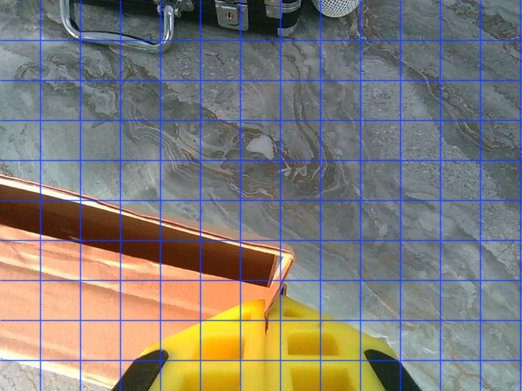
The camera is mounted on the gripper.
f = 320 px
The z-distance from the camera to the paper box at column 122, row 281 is 9.8 centimetres.
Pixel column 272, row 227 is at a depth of 21.7 centimetres.
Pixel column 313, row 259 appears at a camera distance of 20.8 centimetres.
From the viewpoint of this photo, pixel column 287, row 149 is 24.0 centimetres away.
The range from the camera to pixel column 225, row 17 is 25.9 centimetres.
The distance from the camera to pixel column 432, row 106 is 25.1 centimetres.
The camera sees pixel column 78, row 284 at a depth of 9.9 centimetres.
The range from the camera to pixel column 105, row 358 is 9.8 centimetres.
